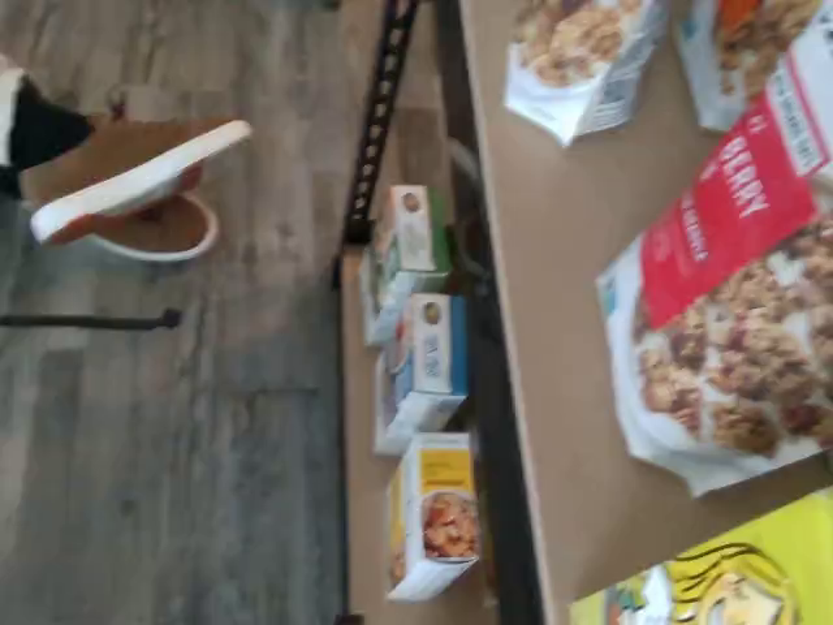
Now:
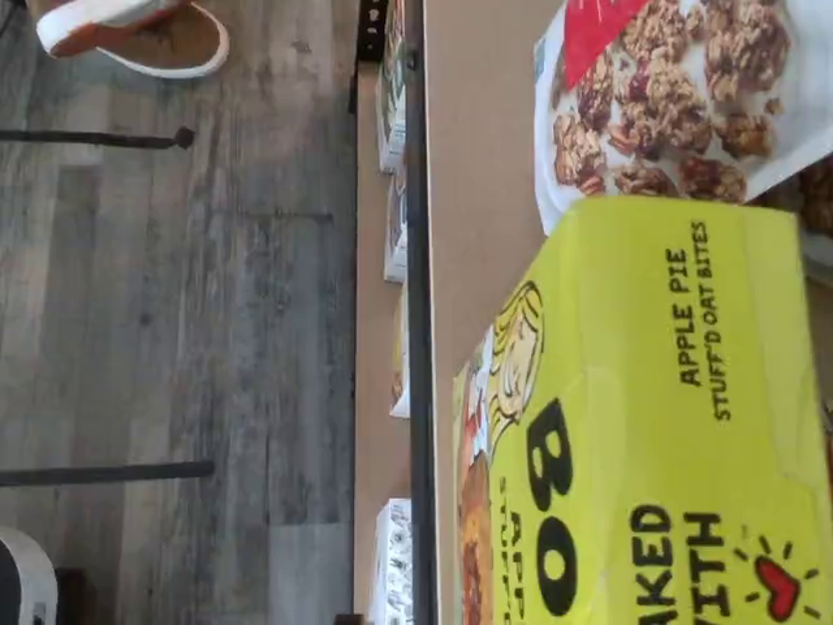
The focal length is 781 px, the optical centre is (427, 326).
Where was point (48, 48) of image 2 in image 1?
[42, 238]
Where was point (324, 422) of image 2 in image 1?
[315, 609]
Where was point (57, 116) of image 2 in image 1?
[42, 301]
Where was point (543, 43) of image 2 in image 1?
[612, 281]
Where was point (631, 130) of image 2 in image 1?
[731, 374]
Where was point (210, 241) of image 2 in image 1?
[195, 422]
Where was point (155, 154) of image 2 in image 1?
[141, 336]
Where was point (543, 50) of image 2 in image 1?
[613, 287]
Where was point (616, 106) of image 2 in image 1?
[713, 351]
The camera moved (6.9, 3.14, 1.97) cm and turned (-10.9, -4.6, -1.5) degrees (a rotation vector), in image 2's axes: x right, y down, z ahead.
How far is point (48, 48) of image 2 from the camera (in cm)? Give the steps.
Same point in image 1: (42, 238)
Lens distortion: small
With the camera's turn undone = (42, 238) rotated by (10.9, 4.6, 1.5) degrees = (108, 79)
Parallax in x = 108 - 48 = 60 px
Pixels from centre = 108 - 427 = -319 px
Depth = (focal length * move right - pixels from centre * move ahead) / parallax = (781 * 6.9 - (-319) * 1.97) / 60 = (5388.9 - (-628.43)) / 60 = 6017.33 / 60 = 100.3 cm
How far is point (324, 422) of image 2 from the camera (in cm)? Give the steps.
Same point in image 1: (315, 609)
Lens distortion: small
With the camera's turn undone = (315, 609) rotated by (10.9, 4.6, 1.5) degrees = (377, 446)
Parallax in x = 377 - 324 = 53 px
Pixels from centre = 377 - 427 = -50 px
Depth = (focal length * move right - pixels from centre * move ahead) / parallax = (781 * 6.9 - (-50) * 1.97) / 53 = (5388.9 - (-98.5)) / 53 = 5487.4 / 53 = 103.5 cm
